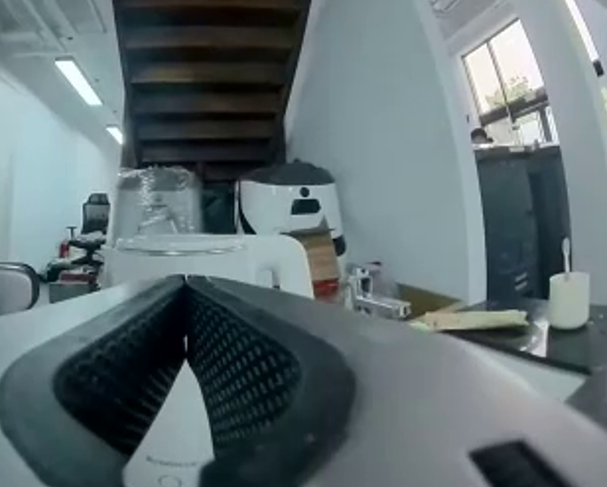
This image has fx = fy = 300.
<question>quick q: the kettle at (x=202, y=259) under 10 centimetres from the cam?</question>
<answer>No.</answer>
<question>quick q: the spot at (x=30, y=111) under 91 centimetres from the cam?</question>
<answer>No.</answer>
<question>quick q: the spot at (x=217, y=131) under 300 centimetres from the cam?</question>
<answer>Yes.</answer>
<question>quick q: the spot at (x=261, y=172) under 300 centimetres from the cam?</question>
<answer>Yes.</answer>
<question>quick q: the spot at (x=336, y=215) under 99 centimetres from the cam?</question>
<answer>No.</answer>
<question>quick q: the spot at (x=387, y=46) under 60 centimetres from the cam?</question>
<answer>No.</answer>
